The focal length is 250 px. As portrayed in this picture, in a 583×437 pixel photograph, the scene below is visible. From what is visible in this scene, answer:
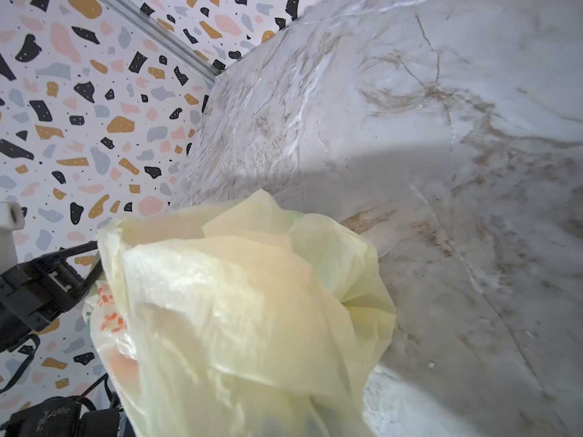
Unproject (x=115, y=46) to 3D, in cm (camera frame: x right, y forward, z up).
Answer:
(-43.2, 61.3, 39.6)

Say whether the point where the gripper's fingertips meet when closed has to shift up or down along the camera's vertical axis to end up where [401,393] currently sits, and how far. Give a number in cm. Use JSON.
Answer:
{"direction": "down", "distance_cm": 5.7}

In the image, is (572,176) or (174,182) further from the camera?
(174,182)

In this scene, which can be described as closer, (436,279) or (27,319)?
(436,279)

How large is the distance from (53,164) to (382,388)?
78.2cm

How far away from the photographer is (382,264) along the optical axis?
0.193 meters

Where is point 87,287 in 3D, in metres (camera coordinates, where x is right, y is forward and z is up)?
(-0.252, 0.311, -0.079)

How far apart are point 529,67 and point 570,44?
0.019 m

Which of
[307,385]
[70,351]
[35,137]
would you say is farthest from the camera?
[70,351]

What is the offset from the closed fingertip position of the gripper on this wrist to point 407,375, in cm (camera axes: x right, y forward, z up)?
(7.3, 6.4, -4.6)

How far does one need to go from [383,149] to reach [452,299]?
130mm

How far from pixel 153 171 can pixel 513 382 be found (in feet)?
2.629

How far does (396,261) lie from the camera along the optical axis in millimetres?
186

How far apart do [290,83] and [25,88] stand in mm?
597

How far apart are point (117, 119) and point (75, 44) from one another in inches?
6.23

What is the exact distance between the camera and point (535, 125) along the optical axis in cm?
14.7

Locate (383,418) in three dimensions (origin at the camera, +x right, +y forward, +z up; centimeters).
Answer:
(6.2, 16.3, -12.5)

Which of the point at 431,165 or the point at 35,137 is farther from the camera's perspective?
the point at 35,137

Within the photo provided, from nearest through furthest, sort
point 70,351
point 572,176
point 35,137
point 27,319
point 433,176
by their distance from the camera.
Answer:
1. point 572,176
2. point 433,176
3. point 27,319
4. point 35,137
5. point 70,351

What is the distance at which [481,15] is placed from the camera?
0.191m

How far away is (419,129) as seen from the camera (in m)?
0.202

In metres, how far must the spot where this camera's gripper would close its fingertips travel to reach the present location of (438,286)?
0.116

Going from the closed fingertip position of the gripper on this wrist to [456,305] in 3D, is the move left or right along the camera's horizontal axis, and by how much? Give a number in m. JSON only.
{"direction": "right", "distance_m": 0.100}

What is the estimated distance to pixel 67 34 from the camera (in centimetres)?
56.4

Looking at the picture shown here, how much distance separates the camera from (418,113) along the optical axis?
0.208 metres

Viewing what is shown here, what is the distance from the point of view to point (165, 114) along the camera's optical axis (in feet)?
2.309

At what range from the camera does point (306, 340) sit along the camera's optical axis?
0.082m
